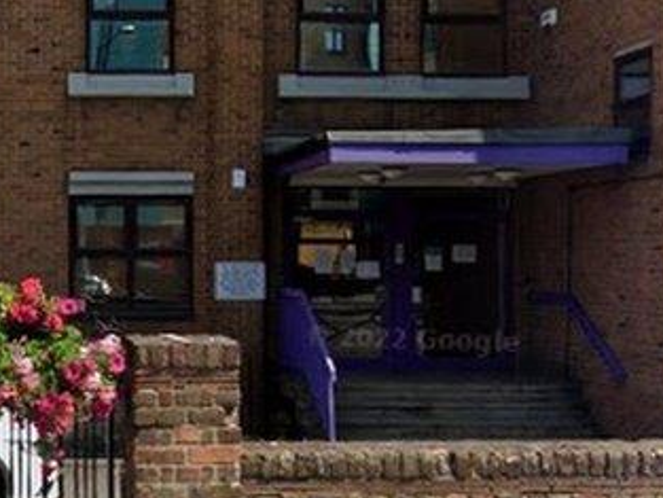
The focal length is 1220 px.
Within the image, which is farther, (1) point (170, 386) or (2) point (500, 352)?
(2) point (500, 352)

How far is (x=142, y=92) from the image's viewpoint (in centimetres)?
1555

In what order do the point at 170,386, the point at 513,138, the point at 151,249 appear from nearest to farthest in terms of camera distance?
the point at 170,386 < the point at 513,138 < the point at 151,249

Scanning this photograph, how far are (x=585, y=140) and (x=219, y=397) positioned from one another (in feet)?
27.2

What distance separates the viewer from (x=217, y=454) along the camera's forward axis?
209 inches

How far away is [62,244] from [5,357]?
34.0 feet

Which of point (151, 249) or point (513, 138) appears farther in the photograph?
point (151, 249)

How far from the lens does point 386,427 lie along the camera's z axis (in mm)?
13895

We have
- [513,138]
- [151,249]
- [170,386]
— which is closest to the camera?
[170,386]

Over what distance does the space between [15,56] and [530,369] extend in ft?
25.1

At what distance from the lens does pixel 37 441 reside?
544 cm

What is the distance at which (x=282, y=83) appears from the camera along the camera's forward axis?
16013 mm

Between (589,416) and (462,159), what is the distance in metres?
3.60

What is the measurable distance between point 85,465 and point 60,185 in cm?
1039

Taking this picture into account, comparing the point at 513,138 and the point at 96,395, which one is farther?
the point at 513,138

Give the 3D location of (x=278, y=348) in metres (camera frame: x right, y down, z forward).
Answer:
(-0.70, 1.30, 15.86)

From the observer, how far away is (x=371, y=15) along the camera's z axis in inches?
643

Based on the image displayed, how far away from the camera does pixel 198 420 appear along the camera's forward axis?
5.31 meters

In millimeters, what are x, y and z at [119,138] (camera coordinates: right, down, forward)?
(-2718, -1400, 15601)

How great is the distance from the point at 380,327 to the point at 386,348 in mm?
301

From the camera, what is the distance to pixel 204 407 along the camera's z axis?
5.31 m

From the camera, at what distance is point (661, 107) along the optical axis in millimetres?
12732

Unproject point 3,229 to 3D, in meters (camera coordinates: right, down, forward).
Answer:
(-4.17, -0.24, 15.36)
